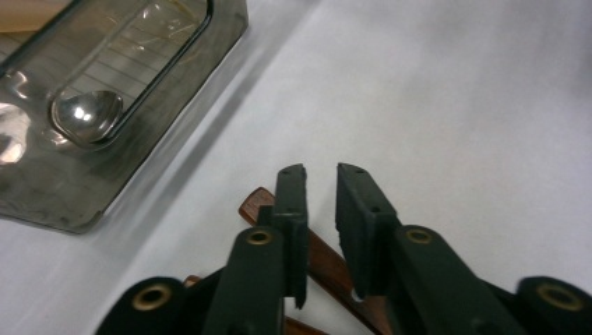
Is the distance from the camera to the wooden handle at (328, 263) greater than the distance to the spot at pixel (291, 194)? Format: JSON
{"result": true}
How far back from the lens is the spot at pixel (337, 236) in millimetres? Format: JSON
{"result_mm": 139}
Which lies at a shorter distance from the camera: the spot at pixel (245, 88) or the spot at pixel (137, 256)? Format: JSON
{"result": "spot at pixel (137, 256)"}
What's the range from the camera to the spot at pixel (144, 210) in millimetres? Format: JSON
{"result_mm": 141}
